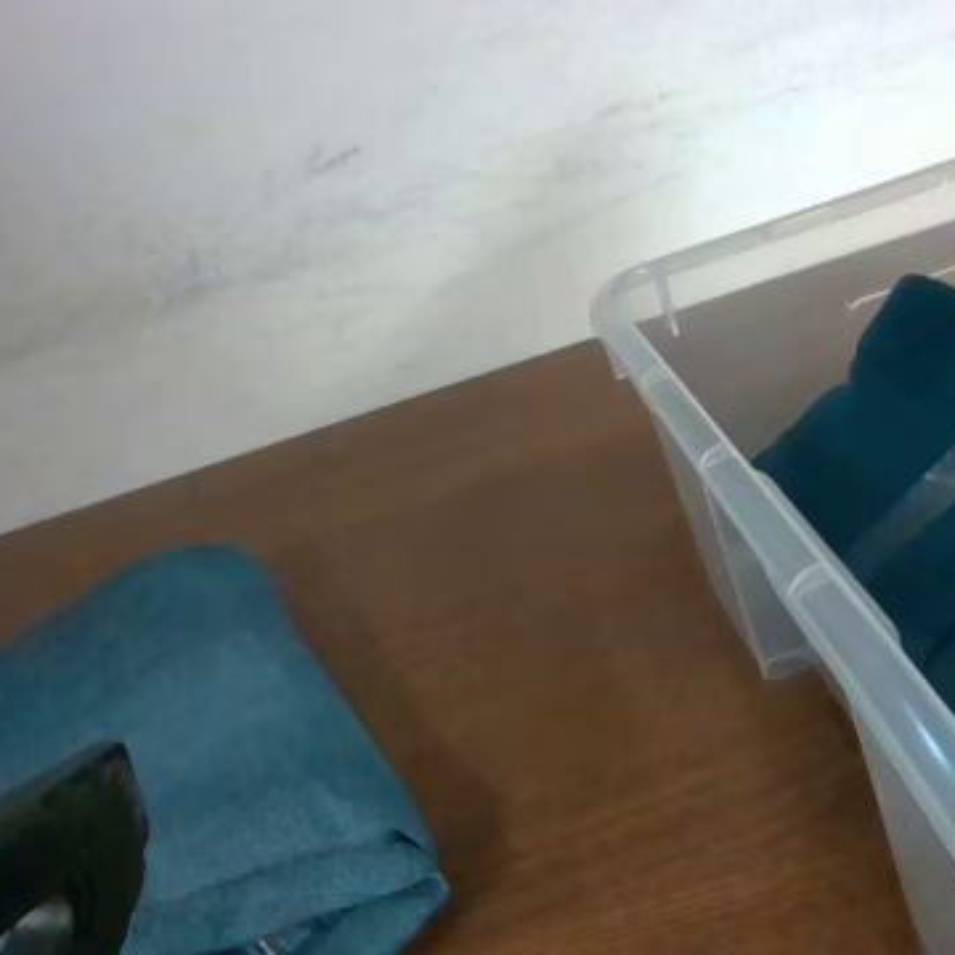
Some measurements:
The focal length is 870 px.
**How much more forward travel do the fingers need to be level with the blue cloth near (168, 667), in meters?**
0.195 m

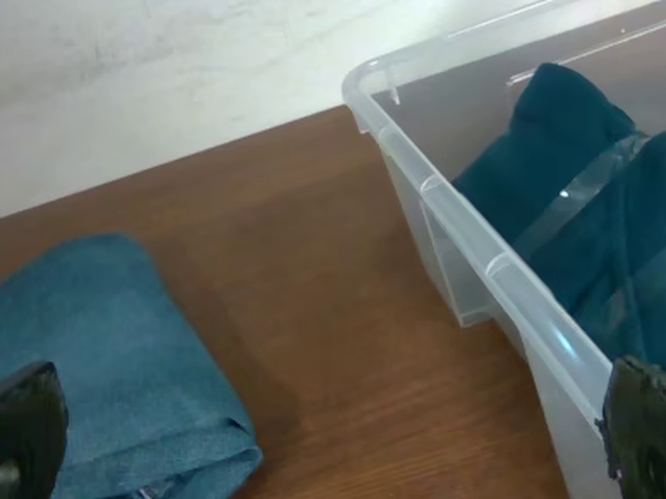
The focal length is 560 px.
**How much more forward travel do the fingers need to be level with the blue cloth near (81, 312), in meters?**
0.194 m

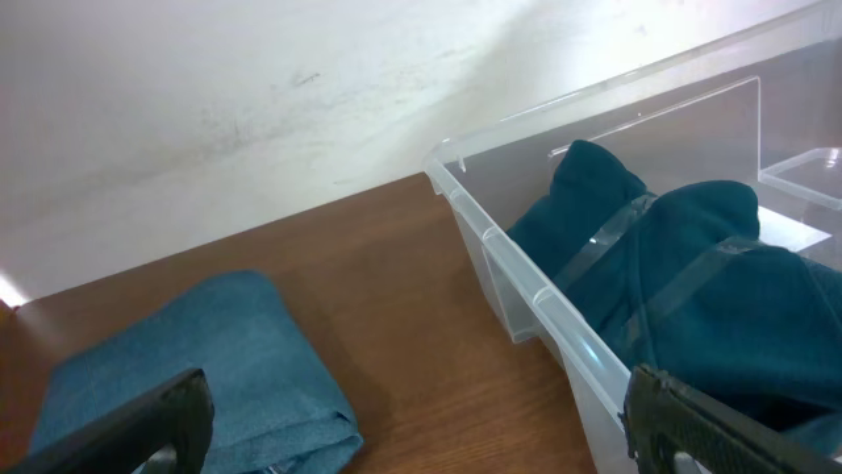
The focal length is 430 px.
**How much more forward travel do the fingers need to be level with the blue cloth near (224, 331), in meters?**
0.195 m

